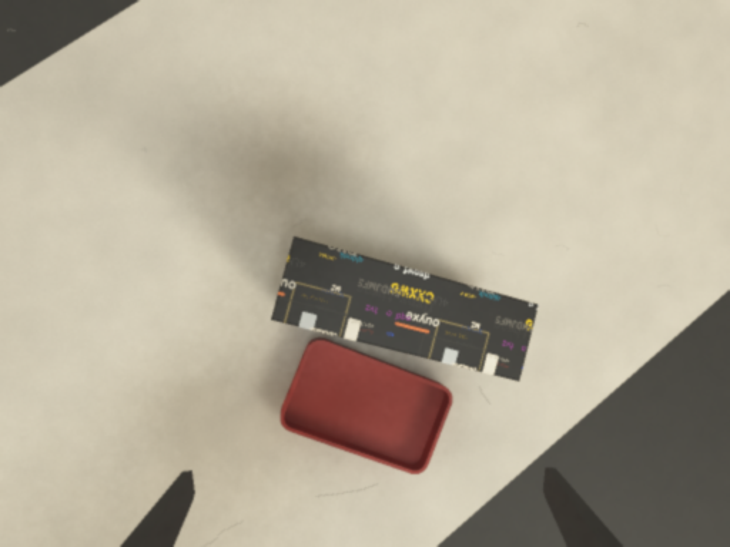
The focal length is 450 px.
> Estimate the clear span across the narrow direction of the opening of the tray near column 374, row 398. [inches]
1.6
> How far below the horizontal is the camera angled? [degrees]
81
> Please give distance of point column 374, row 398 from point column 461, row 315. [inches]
3.1
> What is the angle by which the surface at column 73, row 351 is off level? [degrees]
0
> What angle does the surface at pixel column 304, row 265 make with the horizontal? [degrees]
0
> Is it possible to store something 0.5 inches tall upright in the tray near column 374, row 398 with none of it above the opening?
no
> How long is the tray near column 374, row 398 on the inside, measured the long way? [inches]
2.8
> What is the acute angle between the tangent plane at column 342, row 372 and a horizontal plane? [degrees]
0
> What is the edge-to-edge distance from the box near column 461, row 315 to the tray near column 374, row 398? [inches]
0.4
